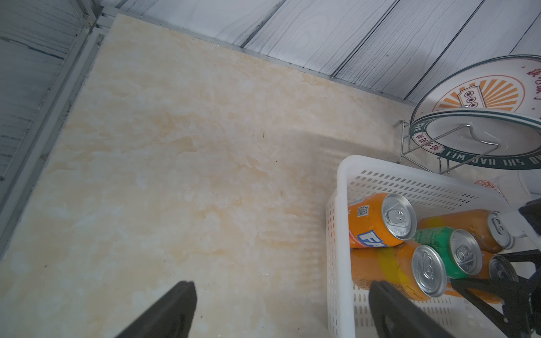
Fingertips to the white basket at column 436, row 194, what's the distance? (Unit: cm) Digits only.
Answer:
36.1
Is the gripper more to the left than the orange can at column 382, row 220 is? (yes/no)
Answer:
Yes.
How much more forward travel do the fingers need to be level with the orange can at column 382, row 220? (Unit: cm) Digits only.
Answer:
11.3
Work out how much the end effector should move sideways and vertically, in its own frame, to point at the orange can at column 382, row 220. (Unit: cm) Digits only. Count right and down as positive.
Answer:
(12.4, 5.4)
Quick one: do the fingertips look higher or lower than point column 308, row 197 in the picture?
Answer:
Lower.
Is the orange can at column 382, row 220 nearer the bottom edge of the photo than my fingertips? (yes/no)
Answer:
No.
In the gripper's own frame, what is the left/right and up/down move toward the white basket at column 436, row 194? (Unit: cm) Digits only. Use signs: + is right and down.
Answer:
(27.7, 8.5)
